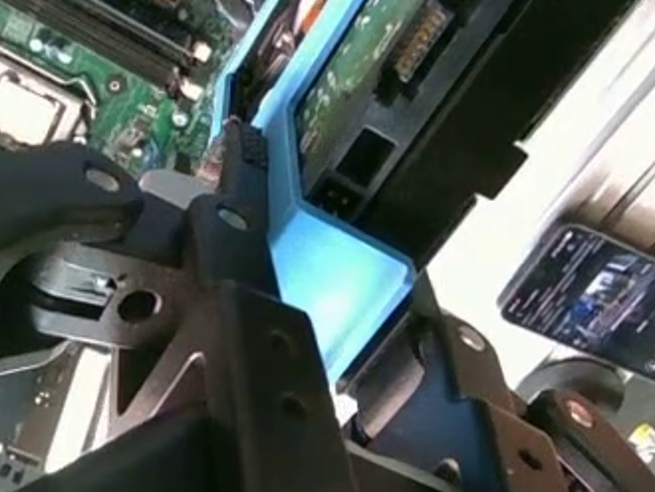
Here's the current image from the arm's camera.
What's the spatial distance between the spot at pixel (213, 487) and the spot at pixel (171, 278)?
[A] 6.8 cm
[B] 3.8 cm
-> B
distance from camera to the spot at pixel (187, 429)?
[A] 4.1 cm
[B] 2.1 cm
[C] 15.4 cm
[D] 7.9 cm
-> D
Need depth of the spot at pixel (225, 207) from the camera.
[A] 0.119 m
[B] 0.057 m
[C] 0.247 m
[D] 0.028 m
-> A
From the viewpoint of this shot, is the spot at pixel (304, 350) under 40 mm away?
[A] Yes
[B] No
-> B
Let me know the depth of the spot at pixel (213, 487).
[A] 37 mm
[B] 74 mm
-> B
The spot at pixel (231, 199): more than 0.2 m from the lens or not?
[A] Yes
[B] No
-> B
